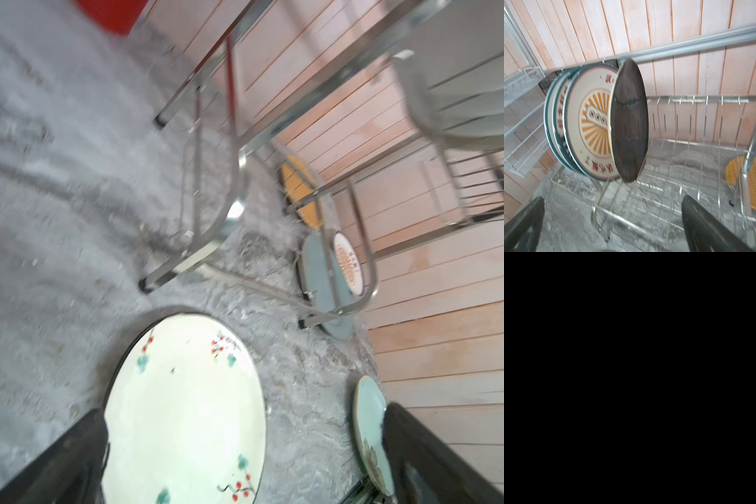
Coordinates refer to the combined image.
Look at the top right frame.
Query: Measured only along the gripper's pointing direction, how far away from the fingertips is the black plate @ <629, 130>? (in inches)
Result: 5.7
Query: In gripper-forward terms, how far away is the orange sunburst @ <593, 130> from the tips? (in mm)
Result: 154
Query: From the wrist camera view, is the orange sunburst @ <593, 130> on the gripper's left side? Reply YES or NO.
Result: YES
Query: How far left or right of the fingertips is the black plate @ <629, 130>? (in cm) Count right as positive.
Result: 3.1
